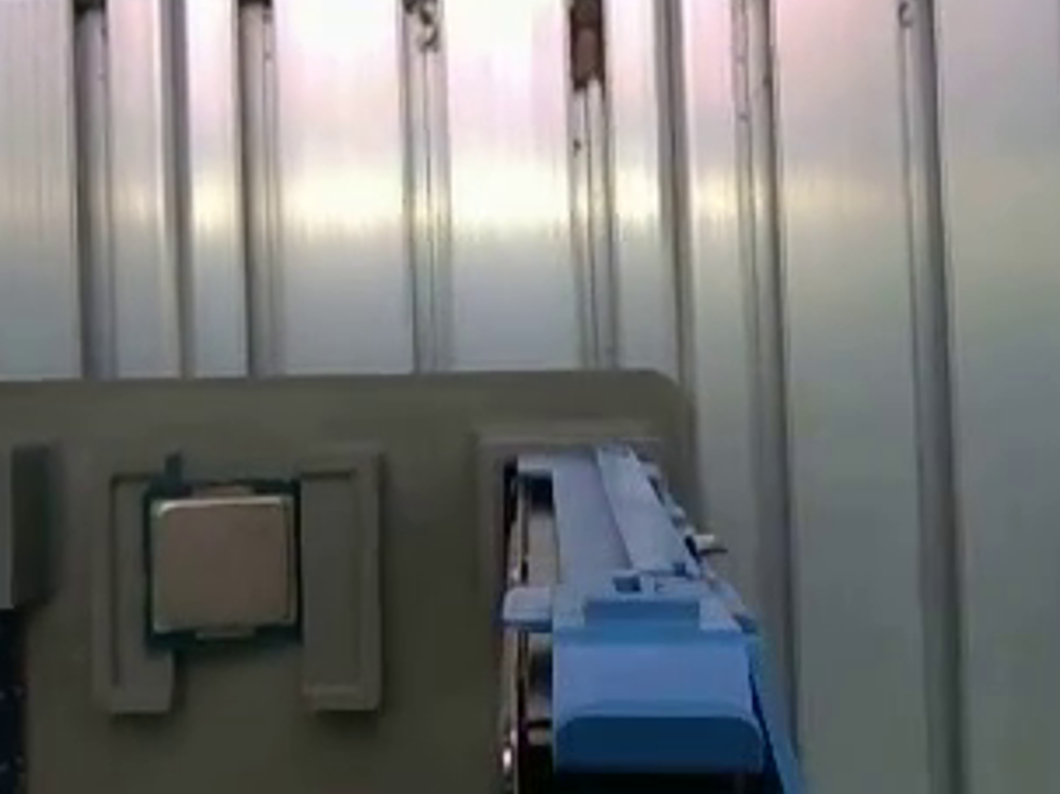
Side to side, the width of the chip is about 3.2 cm.
